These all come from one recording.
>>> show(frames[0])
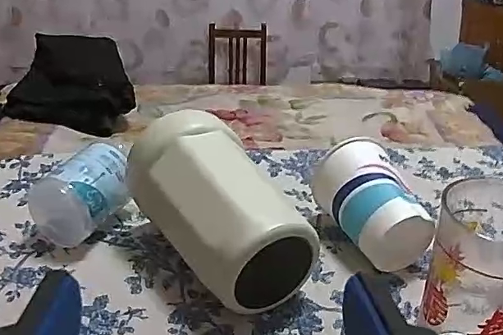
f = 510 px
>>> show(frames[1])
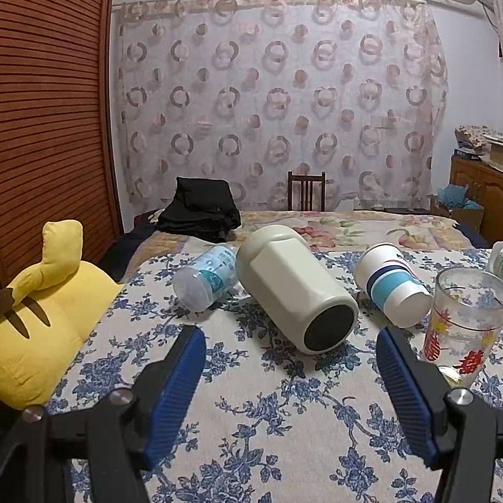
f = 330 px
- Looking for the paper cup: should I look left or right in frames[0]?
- right
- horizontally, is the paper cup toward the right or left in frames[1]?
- right
